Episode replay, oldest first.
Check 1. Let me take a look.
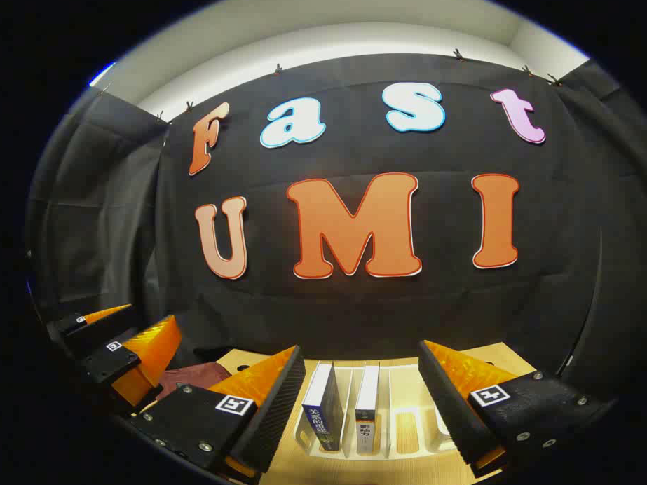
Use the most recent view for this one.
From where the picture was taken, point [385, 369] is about 0.414 metres away.
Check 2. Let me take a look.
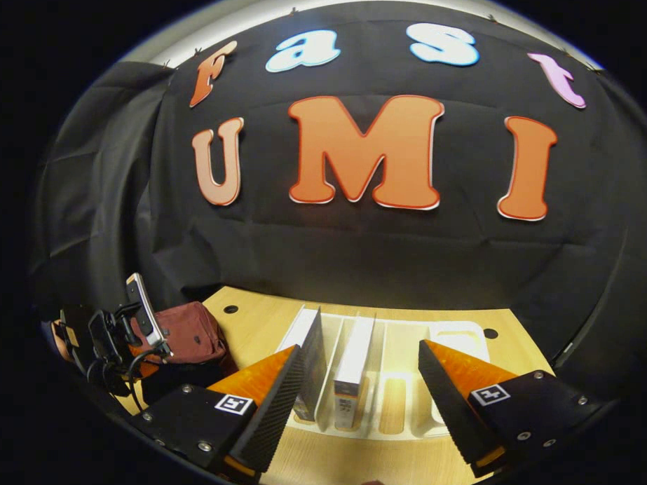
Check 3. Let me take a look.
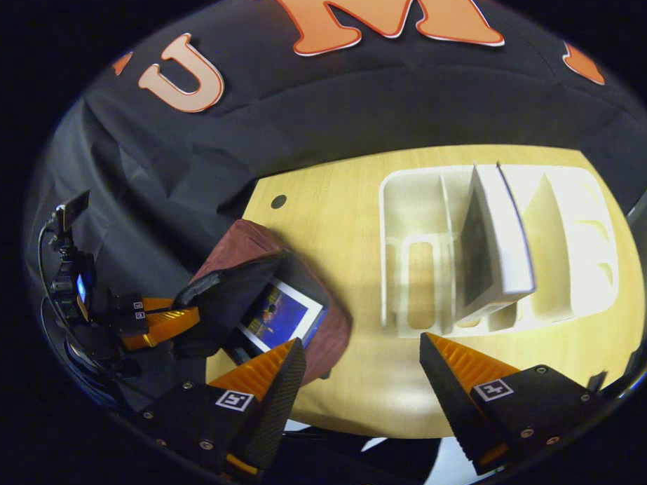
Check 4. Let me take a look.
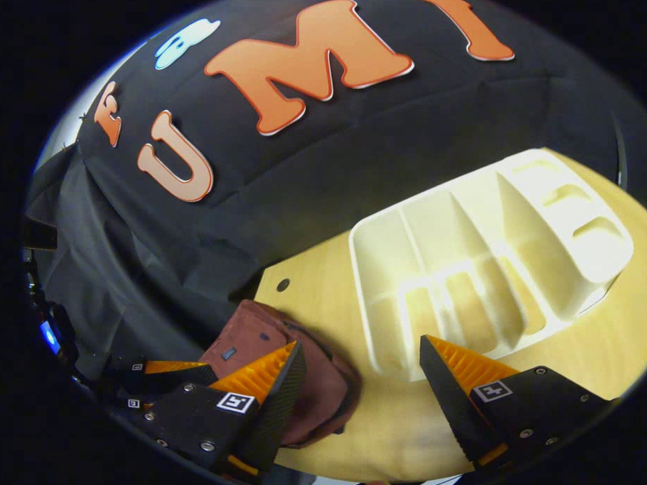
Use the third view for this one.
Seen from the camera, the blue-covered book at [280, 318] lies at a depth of 0.414 metres.
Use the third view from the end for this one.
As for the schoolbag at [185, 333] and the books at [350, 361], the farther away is the schoolbag.
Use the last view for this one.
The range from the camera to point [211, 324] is 0.807 metres.
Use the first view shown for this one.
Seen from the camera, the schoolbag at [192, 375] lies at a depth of 0.463 metres.
